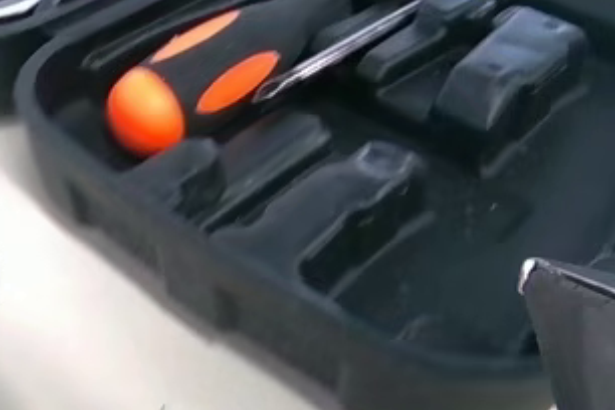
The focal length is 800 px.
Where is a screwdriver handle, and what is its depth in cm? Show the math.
Position in the image: (199, 81)
Edge pixels: (205, 23), (252, 90)
Size in the image = √((252 − 205)² + (90 − 23)²) = 82 px
Physical size ≈ 2.2 cm
Distance from the camera = focal length × physical size / size in the image = 800 × 2.2 / 82 = 21.5 cm
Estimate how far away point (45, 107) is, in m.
0.192
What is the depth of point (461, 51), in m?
0.223
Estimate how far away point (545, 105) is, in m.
0.210
